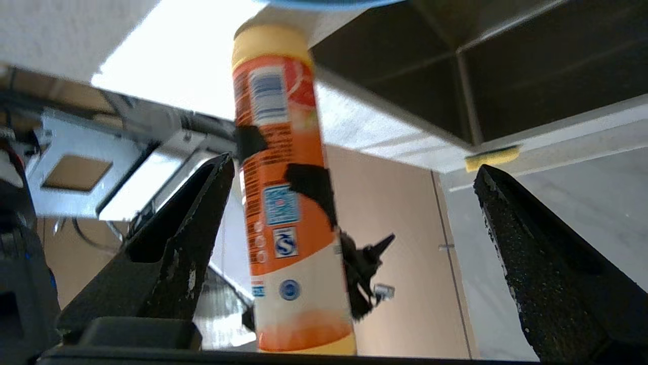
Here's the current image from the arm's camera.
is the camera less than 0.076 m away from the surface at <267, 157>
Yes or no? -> No
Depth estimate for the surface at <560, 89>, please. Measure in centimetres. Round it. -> The depth is 55 cm.
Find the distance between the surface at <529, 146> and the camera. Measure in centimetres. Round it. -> 67 cm or so.
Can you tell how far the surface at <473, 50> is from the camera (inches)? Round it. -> Around 25 in.
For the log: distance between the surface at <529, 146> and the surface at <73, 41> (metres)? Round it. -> It's about 0.74 m.
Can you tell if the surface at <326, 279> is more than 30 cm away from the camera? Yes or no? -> No
